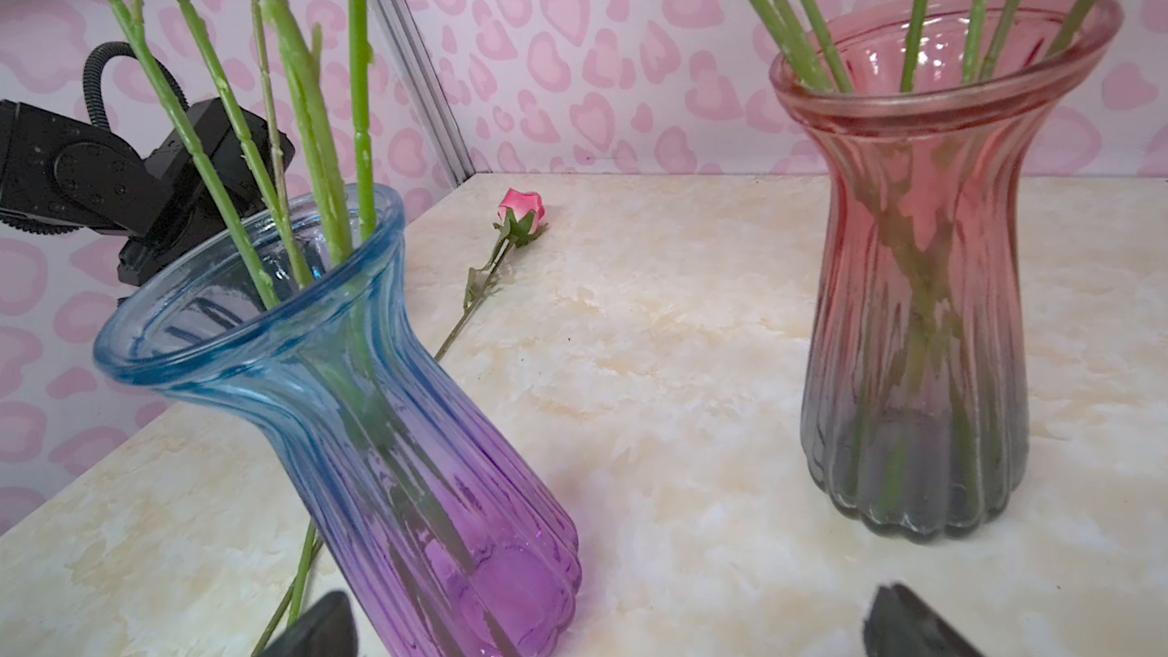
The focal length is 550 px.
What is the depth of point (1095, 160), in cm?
47.0
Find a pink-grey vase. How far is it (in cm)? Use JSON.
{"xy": [925, 324], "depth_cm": 21.5}
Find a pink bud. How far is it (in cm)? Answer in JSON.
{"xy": [521, 205], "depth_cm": 63.7}
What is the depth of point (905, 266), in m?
0.206
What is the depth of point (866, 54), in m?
0.221
